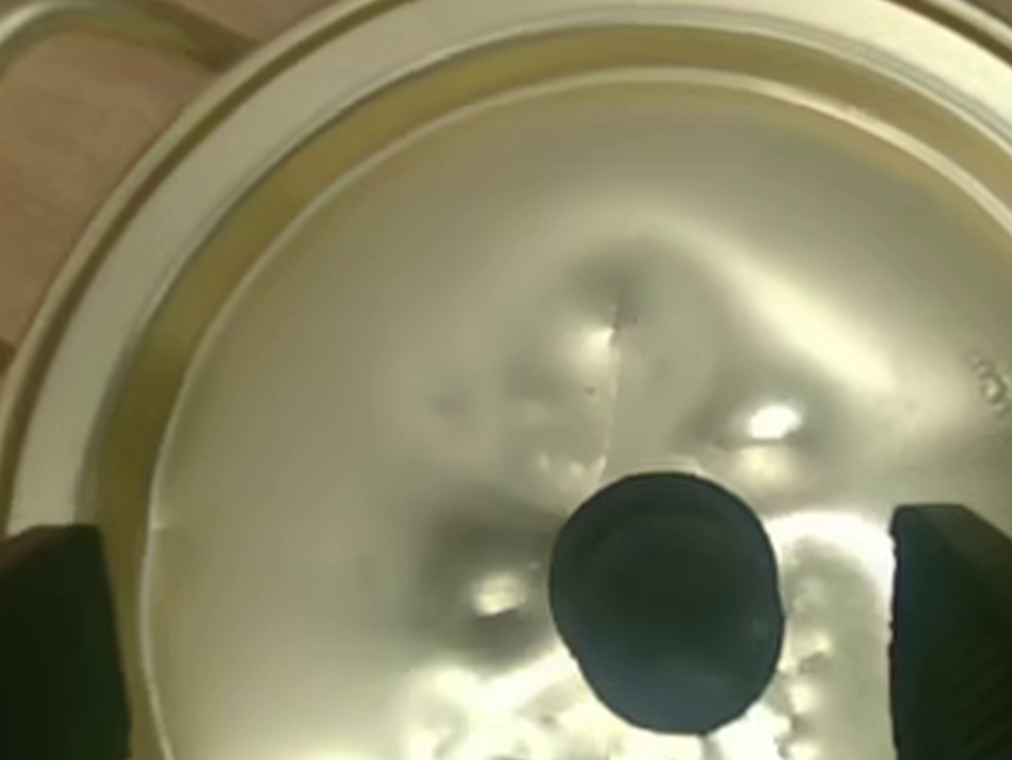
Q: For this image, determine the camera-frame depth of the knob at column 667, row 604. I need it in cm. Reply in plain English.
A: Looking through the camera, the knob at column 667, row 604 is about 14.3 cm away.
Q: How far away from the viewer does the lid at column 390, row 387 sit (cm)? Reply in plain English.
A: The lid at column 390, row 387 has a depth from the camera of 17.2 cm.
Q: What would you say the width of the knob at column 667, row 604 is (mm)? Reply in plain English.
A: Measured across, the knob at column 667, row 604 comes to 24 mm.
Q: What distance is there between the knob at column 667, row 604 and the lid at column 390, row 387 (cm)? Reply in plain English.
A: The straight-line distance between the knob at column 667, row 604 and the lid at column 390, row 387 is 5.0 cm.
